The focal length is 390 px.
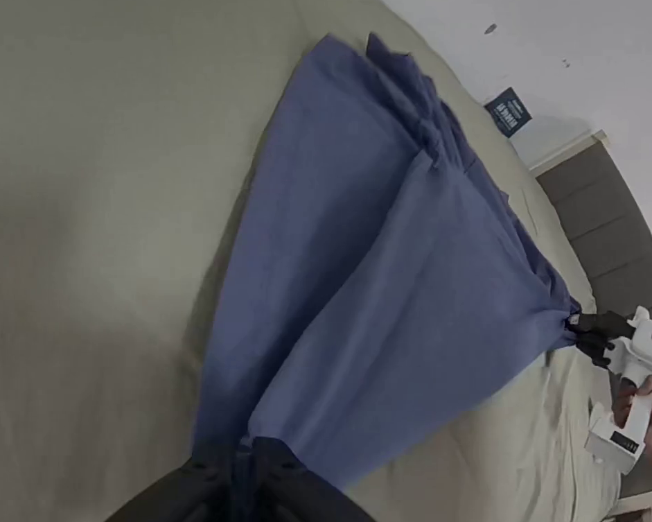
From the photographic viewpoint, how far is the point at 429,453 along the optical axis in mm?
228

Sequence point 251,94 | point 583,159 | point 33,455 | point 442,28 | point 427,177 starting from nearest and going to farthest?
point 33,455, point 251,94, point 427,177, point 442,28, point 583,159

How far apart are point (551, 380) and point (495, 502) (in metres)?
0.319

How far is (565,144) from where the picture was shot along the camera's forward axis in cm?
131.5

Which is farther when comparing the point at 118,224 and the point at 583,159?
the point at 583,159

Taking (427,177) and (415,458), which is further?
(427,177)

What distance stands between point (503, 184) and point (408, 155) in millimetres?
486

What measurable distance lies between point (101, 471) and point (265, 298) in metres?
0.101

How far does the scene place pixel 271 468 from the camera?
3.43 inches

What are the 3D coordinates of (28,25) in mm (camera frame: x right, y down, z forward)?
(-144, -126, 138)

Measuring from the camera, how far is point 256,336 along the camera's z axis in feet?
0.531

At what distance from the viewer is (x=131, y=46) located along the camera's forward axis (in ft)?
0.604

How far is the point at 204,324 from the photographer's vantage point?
0.150 m

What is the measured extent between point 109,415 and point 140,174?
0.103m

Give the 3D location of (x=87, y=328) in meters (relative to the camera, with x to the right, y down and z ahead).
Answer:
(-0.080, 0.023, 0.115)

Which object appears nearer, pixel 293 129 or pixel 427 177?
pixel 293 129

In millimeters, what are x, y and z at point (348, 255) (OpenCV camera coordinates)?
(13, -3, 230)

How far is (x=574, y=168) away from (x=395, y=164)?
128.7 cm

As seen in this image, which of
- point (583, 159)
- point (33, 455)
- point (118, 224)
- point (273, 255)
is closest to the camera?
point (33, 455)

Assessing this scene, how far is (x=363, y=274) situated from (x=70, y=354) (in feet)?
0.514

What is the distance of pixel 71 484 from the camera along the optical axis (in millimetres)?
89

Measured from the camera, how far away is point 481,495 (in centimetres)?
26.2

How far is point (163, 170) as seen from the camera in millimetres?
166
